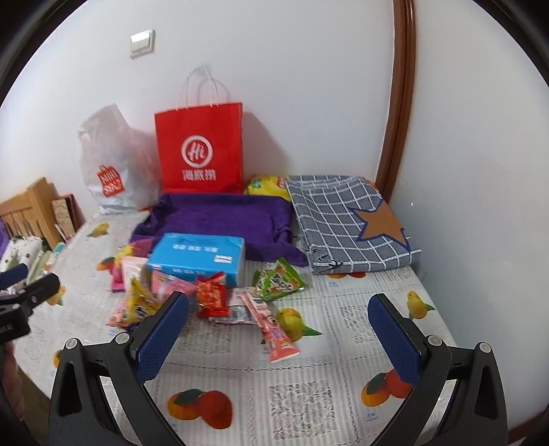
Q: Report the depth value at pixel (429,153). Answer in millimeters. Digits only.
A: 441
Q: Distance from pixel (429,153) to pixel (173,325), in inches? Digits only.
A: 25.3
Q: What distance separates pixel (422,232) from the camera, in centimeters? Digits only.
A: 49.9
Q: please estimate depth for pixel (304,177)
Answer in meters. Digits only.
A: 0.597
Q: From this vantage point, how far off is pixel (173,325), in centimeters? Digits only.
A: 8.6
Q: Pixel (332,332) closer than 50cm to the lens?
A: yes
